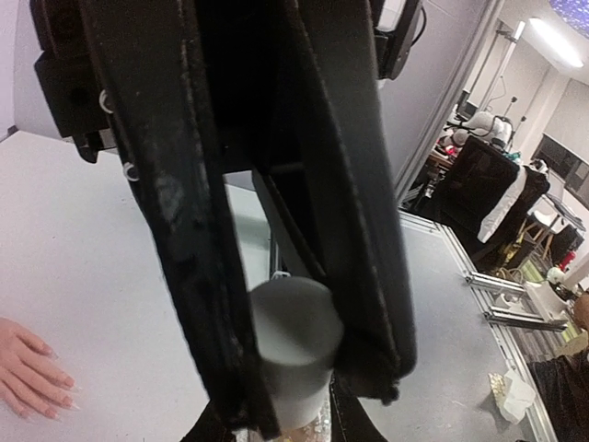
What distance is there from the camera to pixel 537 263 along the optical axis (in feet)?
10.044

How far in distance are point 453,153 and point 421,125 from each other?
1.680 metres

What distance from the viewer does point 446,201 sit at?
1578mm

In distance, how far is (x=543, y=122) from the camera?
381.2cm

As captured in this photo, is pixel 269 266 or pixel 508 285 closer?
pixel 269 266

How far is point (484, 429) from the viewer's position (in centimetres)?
36.2

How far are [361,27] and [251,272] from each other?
49.1 centimetres

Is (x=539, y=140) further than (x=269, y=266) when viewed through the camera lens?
Yes

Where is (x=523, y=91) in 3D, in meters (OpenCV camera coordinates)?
(3.623, -1.891, 3.591)

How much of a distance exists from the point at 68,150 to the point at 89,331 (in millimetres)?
485

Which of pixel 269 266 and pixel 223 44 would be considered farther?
pixel 269 266

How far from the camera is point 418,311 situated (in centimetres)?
56.1

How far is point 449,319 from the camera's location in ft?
1.871

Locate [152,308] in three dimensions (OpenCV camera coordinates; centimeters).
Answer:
(-18.6, 12.8, 39.4)

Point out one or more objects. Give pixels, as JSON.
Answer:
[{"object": "small clear bottle", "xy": [309, 428]}]

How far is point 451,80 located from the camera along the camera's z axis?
60.9 cm

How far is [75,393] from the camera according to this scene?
25.8 cm

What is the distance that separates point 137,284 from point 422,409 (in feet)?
1.529
